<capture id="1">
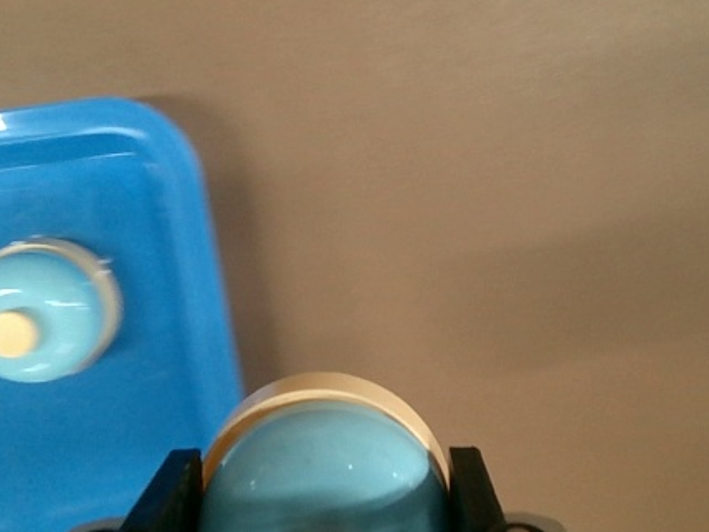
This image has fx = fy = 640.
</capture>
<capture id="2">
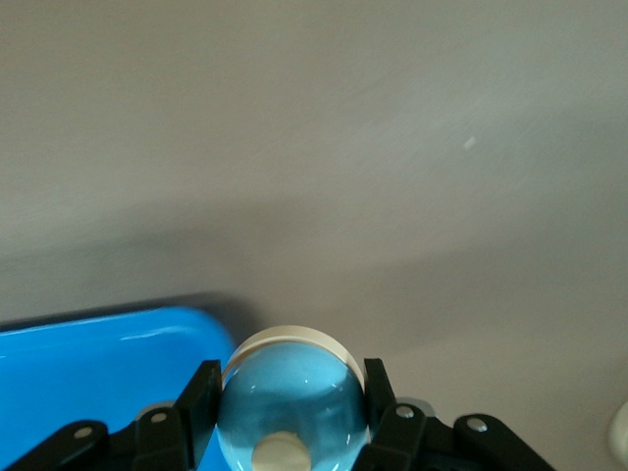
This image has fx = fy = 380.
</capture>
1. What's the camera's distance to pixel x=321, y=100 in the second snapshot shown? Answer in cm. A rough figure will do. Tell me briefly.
The camera is 25 centimetres from pixel x=321, y=100 in the second snapshot shown.
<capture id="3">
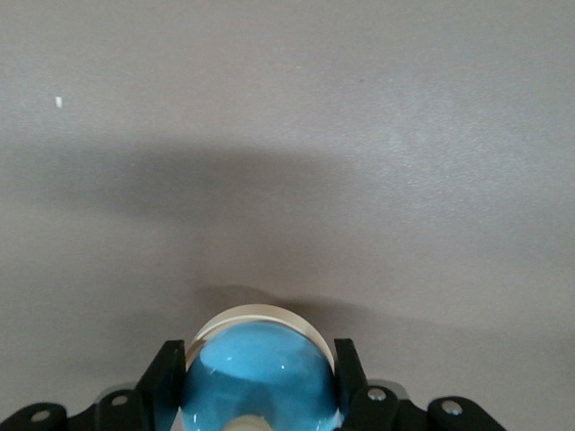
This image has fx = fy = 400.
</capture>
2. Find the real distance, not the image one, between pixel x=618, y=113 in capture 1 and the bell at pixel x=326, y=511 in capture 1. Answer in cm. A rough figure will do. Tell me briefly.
The distance is about 25 centimetres.
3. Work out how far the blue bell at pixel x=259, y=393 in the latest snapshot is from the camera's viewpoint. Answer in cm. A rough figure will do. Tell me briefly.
13 centimetres, roughly.
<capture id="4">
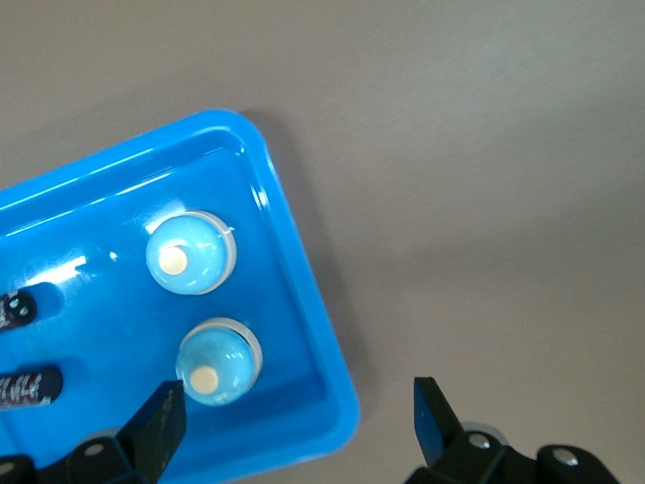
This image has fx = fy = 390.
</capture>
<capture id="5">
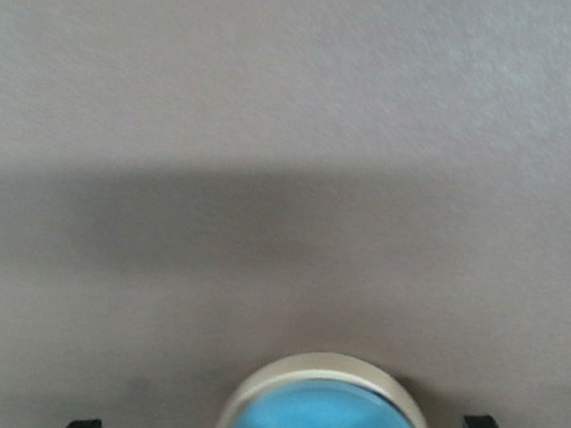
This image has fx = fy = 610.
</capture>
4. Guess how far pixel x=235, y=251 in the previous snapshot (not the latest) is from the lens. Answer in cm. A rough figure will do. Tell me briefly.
It's about 30 centimetres away.
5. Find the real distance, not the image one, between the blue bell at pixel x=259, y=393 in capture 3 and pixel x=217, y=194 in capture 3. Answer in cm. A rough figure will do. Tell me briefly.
That's roughly 9 centimetres.
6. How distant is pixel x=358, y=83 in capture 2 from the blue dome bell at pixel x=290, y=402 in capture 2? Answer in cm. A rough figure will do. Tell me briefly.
Best guess: 20 centimetres.
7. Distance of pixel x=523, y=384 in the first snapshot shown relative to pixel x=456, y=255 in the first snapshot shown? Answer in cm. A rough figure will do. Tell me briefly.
Roughly 8 centimetres.
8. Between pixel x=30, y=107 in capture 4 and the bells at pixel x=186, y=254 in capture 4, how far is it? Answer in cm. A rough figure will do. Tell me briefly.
Around 18 centimetres, point to point.
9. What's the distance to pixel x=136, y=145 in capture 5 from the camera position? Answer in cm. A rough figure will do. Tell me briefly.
The depth is 18 centimetres.
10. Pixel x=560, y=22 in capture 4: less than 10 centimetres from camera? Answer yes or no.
no
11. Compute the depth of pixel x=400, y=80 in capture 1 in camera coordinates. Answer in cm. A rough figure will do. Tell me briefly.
29 centimetres or so.
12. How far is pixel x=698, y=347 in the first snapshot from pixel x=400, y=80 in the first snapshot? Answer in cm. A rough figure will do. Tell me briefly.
Approximately 21 centimetres.
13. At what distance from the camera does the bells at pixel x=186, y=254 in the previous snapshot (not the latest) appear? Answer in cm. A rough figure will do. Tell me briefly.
About 26 centimetres from the camera.
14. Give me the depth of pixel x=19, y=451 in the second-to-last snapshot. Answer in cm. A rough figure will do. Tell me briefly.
That's 34 centimetres.
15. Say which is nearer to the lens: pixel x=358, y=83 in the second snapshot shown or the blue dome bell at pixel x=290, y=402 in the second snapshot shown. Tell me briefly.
I'd say the blue dome bell at pixel x=290, y=402 in the second snapshot shown.
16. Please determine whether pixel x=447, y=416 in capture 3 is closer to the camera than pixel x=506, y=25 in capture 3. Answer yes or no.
yes
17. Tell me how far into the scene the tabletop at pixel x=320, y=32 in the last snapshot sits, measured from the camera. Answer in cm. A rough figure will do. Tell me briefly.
I'd say 16 centimetres.
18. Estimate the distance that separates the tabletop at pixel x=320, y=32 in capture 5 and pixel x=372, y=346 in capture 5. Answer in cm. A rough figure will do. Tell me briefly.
Around 9 centimetres.
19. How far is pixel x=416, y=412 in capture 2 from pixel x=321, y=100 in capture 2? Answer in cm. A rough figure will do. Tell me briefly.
Looks like 20 centimetres.
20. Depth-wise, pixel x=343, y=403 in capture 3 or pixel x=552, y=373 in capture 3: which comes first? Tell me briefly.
That would be pixel x=343, y=403 in capture 3.
